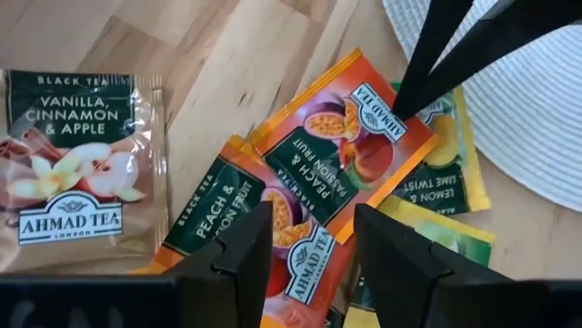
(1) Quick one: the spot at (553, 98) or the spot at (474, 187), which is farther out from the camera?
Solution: spot at (553, 98)
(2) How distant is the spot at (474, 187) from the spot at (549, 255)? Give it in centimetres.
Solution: 7.1
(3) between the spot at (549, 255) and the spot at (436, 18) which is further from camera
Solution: spot at (549, 255)
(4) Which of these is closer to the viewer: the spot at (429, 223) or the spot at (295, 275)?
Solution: spot at (295, 275)
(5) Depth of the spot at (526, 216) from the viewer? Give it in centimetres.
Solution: 17.5
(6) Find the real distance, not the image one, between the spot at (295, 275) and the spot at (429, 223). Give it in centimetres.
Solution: 7.5
